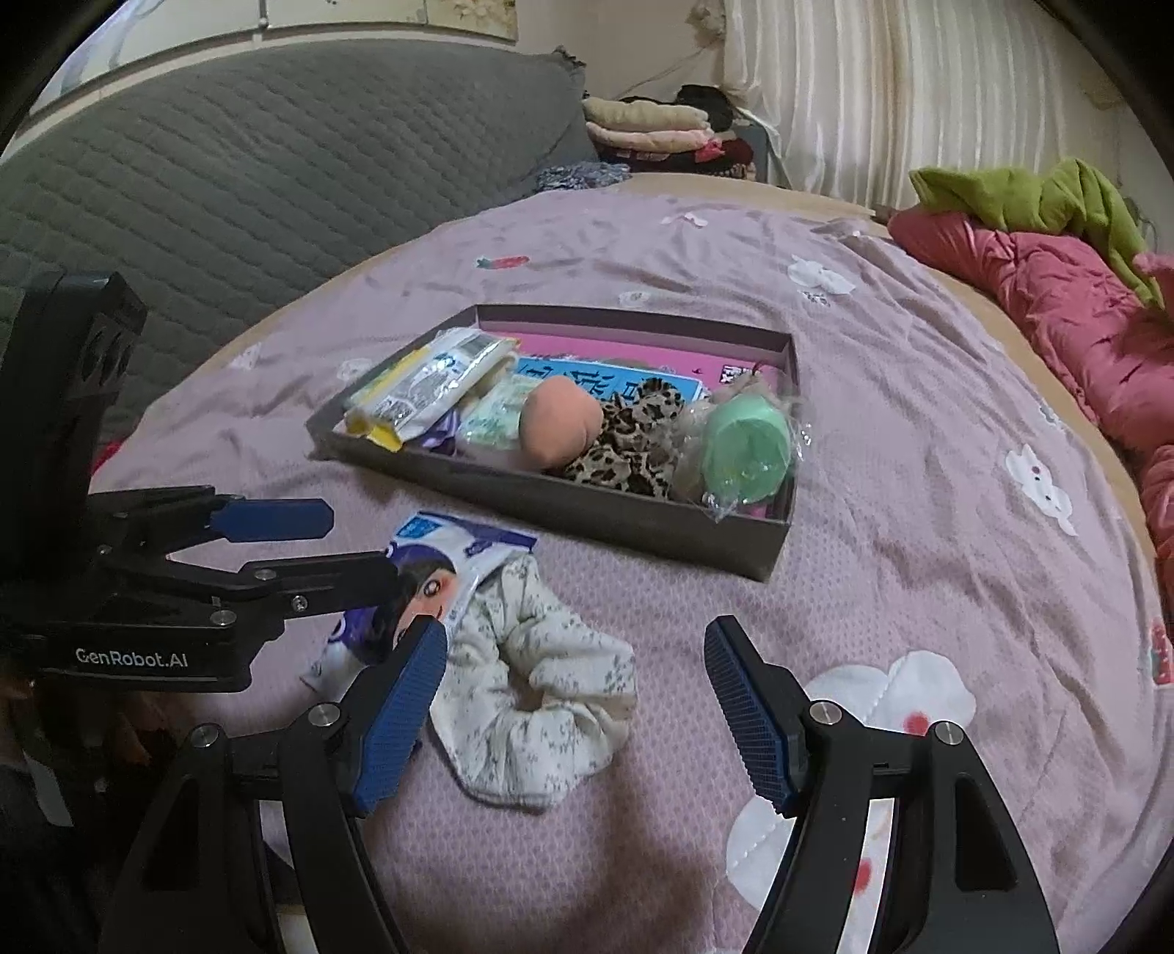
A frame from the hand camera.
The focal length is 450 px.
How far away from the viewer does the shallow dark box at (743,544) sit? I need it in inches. 7.3 in.
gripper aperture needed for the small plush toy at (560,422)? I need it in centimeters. 4.2 cm.
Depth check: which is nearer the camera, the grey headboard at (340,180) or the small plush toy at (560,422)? The small plush toy.
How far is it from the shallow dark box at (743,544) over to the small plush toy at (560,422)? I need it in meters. 0.097 m.
